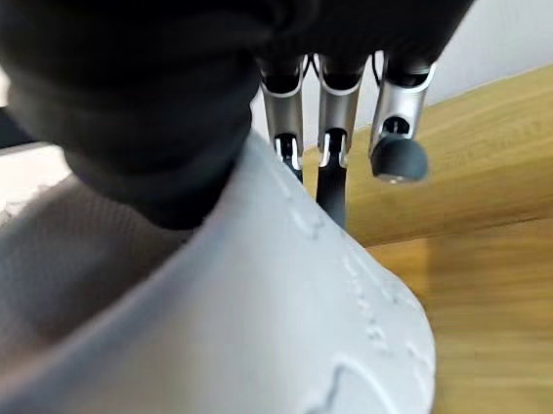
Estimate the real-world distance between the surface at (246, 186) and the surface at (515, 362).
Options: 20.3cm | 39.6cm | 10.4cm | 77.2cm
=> 10.4cm
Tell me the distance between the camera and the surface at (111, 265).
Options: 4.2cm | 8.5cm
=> 8.5cm
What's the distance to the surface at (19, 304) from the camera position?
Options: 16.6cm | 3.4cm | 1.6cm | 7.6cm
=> 7.6cm
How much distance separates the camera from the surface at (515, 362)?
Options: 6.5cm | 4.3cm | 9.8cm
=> 9.8cm
